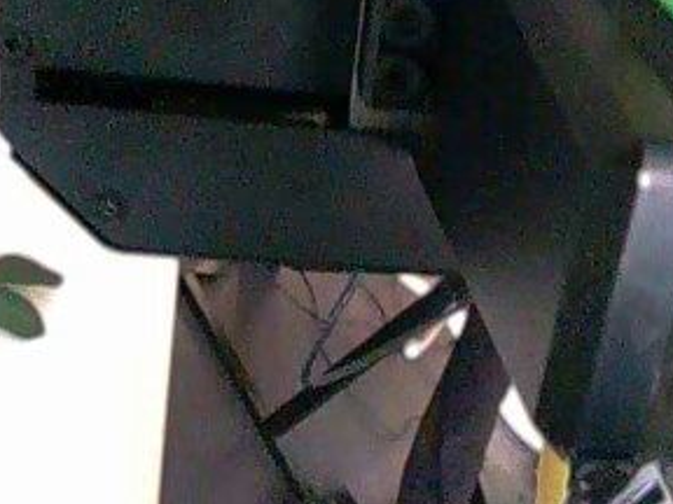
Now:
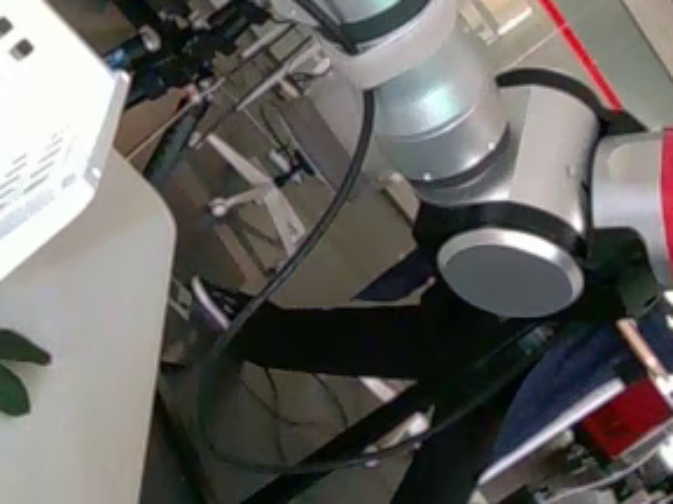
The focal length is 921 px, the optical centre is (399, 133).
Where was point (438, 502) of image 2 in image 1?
[480, 390]
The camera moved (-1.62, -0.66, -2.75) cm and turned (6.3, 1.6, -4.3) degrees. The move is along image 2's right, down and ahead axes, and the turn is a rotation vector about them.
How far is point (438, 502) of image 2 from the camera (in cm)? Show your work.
In image 1: (480, 390)
Lens distortion: small
Corrected for the turn = (480, 390) rotated by (-6.3, -1.6, 4.3) degrees = (433, 507)
Disparity in x = 433 - 438 = -5 px, too small to triangulate
Depth ≈ 203.5 cm
